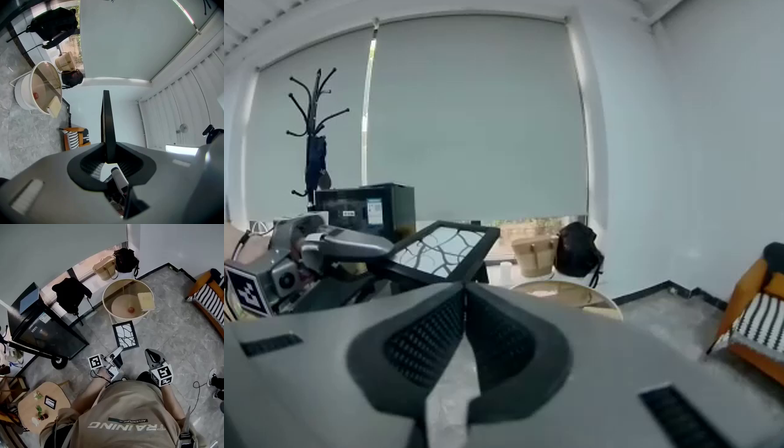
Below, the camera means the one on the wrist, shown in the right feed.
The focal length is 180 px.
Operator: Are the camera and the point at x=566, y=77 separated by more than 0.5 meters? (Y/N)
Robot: Y
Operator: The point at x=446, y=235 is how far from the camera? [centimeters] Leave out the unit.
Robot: 23.1
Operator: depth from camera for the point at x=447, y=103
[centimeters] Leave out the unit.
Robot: 107.2
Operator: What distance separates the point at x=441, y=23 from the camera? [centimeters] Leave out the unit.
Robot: 89.6
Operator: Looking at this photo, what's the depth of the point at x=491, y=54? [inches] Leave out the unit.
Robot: 41.3
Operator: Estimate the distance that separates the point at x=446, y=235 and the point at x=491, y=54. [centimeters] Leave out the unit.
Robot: 151.8
